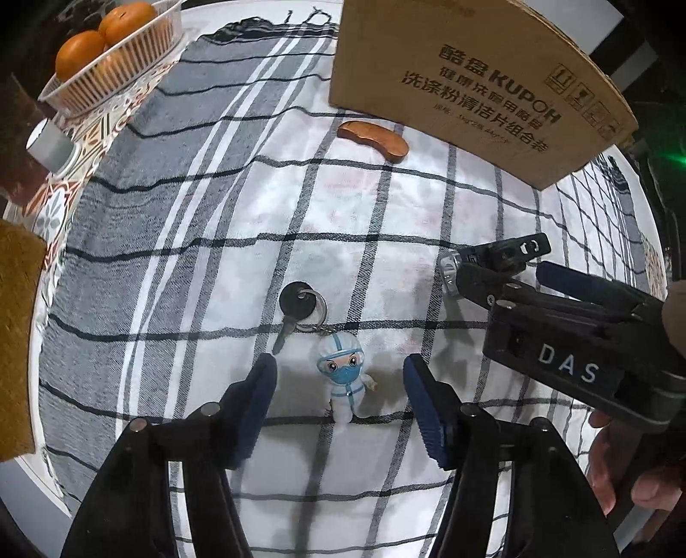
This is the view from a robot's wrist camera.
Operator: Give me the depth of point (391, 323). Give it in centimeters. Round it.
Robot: That's 16 centimeters.
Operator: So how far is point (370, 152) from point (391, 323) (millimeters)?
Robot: Close to 127 millimeters.
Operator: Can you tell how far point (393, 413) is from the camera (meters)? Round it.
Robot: It's roughly 0.15 meters from the lens.
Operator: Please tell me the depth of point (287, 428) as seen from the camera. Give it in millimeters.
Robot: Estimated at 141 millimeters.
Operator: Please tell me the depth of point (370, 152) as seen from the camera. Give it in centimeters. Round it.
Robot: Looks like 18 centimeters.
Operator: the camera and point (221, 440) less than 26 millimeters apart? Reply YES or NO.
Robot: NO
